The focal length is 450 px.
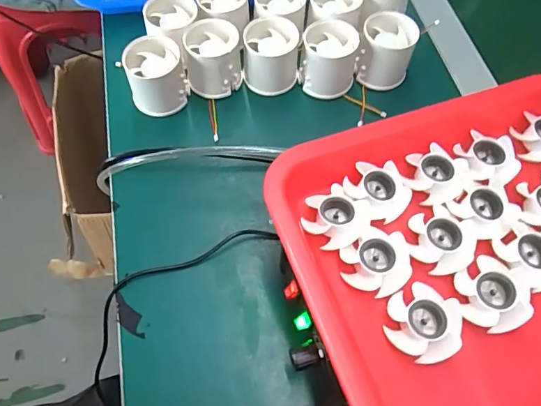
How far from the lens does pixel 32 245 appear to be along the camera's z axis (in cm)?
117.2

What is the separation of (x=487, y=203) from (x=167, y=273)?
0.794 feet

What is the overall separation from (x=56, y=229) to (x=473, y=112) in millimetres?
1132

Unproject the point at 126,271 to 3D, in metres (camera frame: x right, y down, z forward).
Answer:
(-0.116, 0.055, 0.362)

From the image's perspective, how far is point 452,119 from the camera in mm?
334

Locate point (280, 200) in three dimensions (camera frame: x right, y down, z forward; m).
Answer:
(0.006, -0.002, 0.295)

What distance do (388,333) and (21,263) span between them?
1.13m

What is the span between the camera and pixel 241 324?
34.8cm

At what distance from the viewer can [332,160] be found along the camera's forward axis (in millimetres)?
316

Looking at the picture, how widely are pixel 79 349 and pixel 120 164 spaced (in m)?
0.79

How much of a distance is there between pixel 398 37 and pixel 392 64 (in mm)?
36

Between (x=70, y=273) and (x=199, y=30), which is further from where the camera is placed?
(x=70, y=273)

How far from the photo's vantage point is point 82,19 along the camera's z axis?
0.96 meters

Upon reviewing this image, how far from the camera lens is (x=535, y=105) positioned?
0.34m

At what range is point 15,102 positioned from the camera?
4.681ft

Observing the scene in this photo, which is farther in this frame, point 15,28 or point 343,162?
point 15,28

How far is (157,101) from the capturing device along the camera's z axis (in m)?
0.42

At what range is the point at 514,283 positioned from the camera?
0.28m

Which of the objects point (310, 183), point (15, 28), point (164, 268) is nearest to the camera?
point (310, 183)

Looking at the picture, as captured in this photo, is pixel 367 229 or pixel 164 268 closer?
pixel 367 229

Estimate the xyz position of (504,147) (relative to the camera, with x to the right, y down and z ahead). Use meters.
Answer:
(0.168, -0.040, 0.329)

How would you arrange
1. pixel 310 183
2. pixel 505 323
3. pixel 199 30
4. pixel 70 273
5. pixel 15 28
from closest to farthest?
pixel 505 323 → pixel 310 183 → pixel 199 30 → pixel 70 273 → pixel 15 28

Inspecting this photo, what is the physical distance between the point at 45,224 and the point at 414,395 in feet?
3.80
